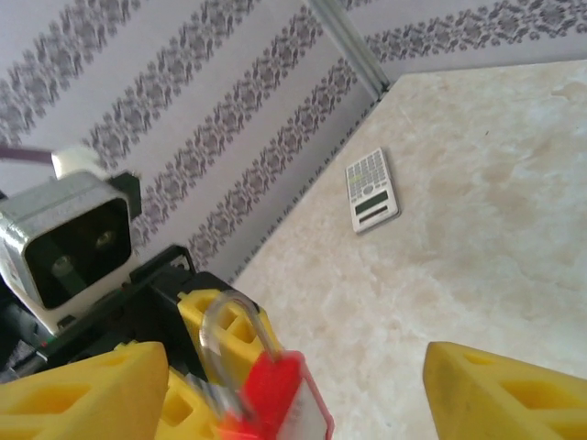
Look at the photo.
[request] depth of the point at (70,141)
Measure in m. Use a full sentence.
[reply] Measured from the camera, the point at (70,141) is 0.615 meters away.
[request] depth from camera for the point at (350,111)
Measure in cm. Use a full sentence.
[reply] In camera coordinates, the point at (350,111) has a depth of 85.1 centimeters.
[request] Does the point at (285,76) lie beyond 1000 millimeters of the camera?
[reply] no
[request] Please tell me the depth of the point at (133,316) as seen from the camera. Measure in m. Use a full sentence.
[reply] From the lens, the point at (133,316) is about 0.173 meters away.
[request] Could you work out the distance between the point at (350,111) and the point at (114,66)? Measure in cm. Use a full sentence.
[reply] As the crow flies, the point at (350,111) to the point at (114,66) is 50.3 centimeters.
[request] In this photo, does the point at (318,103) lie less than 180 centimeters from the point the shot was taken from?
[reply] yes
